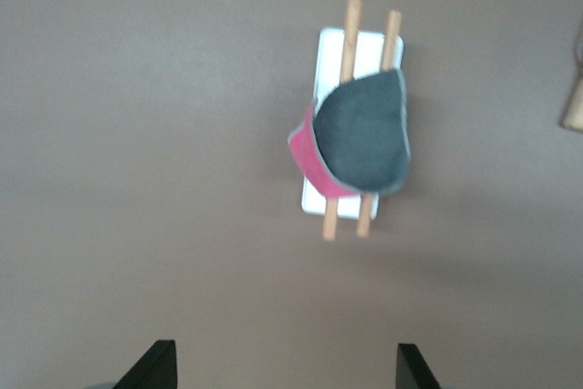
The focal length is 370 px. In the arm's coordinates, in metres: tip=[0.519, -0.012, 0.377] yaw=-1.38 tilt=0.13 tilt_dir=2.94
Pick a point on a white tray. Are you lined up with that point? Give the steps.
White tray: at (332, 37)
Spot straight below the gripper: (317, 210)
Offset right in the picture ≈ 0.025 m
Offset up in the picture ≈ 0.228 m
Picture right, in the arm's axes = (cos(yaw), sin(yaw)) = (cos(-1.38), sin(-1.38)) = (0.190, -0.982)
Picture up, in the arm's axes = (-sin(yaw), cos(yaw)) = (0.982, 0.190)
Move = offset right · picture right + offset up · picture up = 0.025 · (0.190, -0.982) + 0.228 · (0.982, 0.190) = (0.229, 0.019) m
New position = tip + move = (0.519, -0.012) + (0.229, 0.019) = (0.748, 0.007) m
Length of the move = √(0.229² + 0.019²) = 0.230 m
Lined up (within 0.02 m)? 0.230 ≥ 0.02, so no
